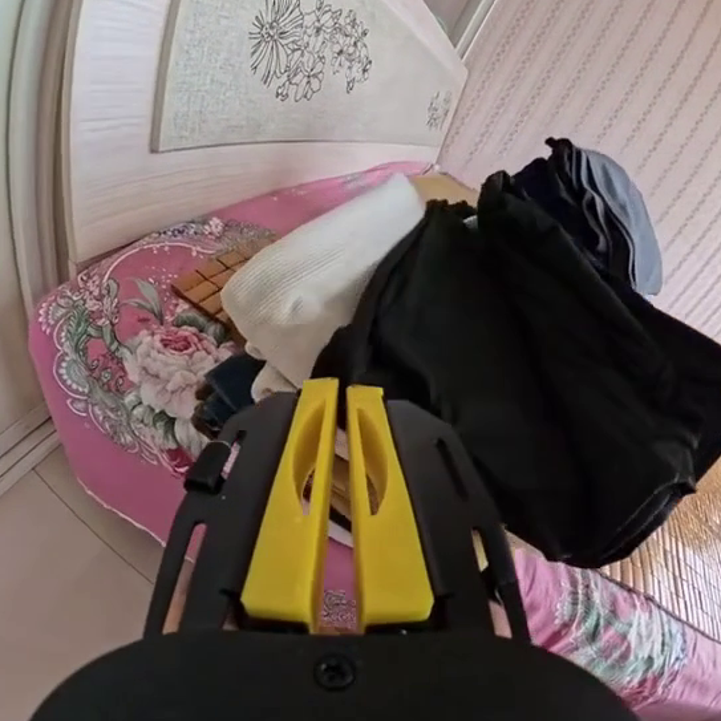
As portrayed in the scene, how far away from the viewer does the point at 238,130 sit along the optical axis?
535mm

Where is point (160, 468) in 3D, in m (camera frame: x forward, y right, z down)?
(0.391, -0.238, 0.125)

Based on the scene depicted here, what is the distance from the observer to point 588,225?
47.0cm

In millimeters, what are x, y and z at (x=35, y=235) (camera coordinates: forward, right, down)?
(437, -514, -207)

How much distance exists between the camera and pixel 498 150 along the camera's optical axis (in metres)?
1.909

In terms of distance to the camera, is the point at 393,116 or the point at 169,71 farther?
the point at 393,116

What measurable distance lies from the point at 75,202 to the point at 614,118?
7.958ft

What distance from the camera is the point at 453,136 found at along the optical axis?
1.955 meters

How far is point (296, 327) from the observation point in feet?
0.764

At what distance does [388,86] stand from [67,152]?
932 mm

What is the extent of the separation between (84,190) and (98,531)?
0.705 metres

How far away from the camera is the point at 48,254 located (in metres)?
0.468

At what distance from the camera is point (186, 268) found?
475 millimetres

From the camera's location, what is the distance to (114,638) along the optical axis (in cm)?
52.3

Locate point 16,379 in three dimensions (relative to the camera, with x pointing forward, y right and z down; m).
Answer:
(0.568, -0.708, 0.028)

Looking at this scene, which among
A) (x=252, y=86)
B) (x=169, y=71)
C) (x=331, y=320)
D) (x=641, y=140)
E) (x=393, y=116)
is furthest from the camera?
(x=641, y=140)

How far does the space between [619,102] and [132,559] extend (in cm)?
282.4

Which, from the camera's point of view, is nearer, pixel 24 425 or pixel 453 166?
pixel 24 425

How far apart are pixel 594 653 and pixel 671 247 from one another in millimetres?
2391

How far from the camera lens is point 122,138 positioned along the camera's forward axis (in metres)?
0.363

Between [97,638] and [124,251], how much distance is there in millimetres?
744

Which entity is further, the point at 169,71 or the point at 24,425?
the point at 24,425

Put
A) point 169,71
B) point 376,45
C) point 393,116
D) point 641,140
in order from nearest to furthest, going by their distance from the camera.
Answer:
1. point 169,71
2. point 376,45
3. point 393,116
4. point 641,140
